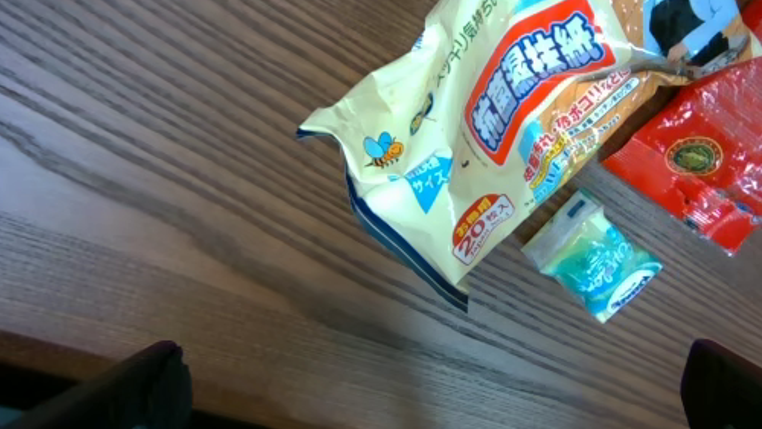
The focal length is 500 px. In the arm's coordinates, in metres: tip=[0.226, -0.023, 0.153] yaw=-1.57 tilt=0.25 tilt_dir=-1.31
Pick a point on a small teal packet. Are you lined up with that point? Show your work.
Small teal packet: at (579, 251)
Spot straight below the gripper: (363, 161)
Error right in the image ~ 0.117 m
Error up in the image ~ -0.065 m
Image right, in the arm's axes = (cos(yaw), sin(yaw)) = (cos(-1.57), sin(-1.57)) = (0.001, -1.000)
Image up, in the arm's axes = (-sin(yaw), cos(yaw)) = (1.000, 0.001)
Move = error right * image right + error up * image up = 0.117 * (0.001, -1.000) + (-0.065) * (1.000, 0.001) = (-0.065, -0.117) m
New position = tip + move = (0.226, -0.023) + (-0.065, -0.117) = (0.161, -0.140) m
Distance to move = sqrt((-0.065)**2 + (-0.117)**2) = 0.134 m
Lined up (within 0.02 m)? 0.134 >= 0.02, so no
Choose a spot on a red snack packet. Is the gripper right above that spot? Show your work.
Red snack packet: at (704, 158)
Spot straight below the gripper: (363, 161)
Error right in the image ~ 0.187 m
Error up in the image ~ -0.016 m
Image right, in the arm's axes = (cos(yaw), sin(yaw)) = (cos(-1.57), sin(-1.57)) = (0.001, -1.000)
Image up, in the arm's axes = (-sin(yaw), cos(yaw)) = (1.000, 0.001)
Move = error right * image right + error up * image up = 0.187 * (0.001, -1.000) + (-0.016) * (1.000, 0.001) = (-0.016, -0.187) m
New position = tip + move = (0.226, -0.023) + (-0.016, -0.187) = (0.210, -0.210) m
Distance to move = sqrt((-0.016)**2 + (-0.187)**2) = 0.188 m
Lined up (within 0.02 m)? 0.188 >= 0.02, so no
